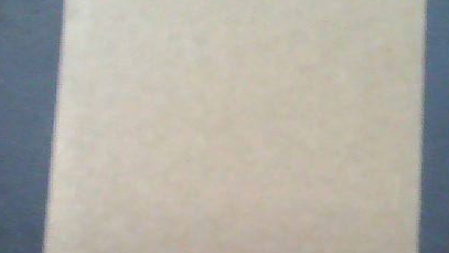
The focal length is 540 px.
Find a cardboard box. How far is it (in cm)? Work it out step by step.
Location: (235, 153)
Endpoints: (52, 158), (420, 169)
Size in pixels = √((420 - 52)² + (169 - 158)²) = 368 px
Physical size ≈ 5.5 cm
Distance from the camera = focal length · physical size / size in pixels = 540 · 5.5 / 368 = 8.1 cm
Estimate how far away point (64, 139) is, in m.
0.083
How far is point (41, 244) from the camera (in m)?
0.397
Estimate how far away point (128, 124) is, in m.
0.082
